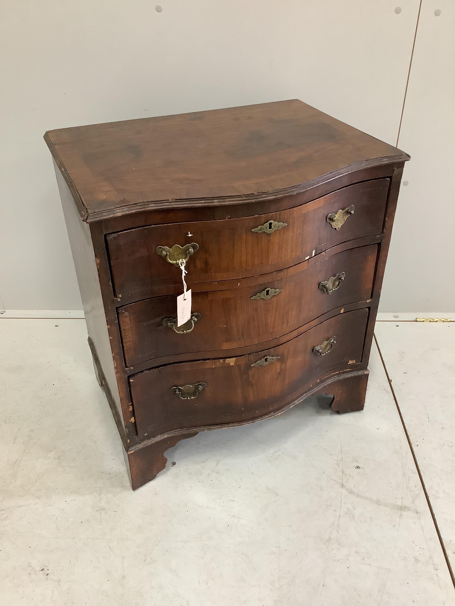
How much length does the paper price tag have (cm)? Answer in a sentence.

I make the paper price tag about 7 cm.

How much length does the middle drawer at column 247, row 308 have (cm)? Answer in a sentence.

I make the middle drawer at column 247, row 308 about 52 cm.

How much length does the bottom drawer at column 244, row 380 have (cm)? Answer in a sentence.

I make the bottom drawer at column 244, row 380 about 52 cm.

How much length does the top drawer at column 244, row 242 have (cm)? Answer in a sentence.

I make the top drawer at column 244, row 242 about 52 cm.

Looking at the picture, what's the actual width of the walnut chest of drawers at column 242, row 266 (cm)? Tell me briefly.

About 77 cm, judging by the image.

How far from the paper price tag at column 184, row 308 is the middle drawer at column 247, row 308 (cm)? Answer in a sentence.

It's about 14 cm.

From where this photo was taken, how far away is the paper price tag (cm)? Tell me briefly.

Maybe 147 cm.

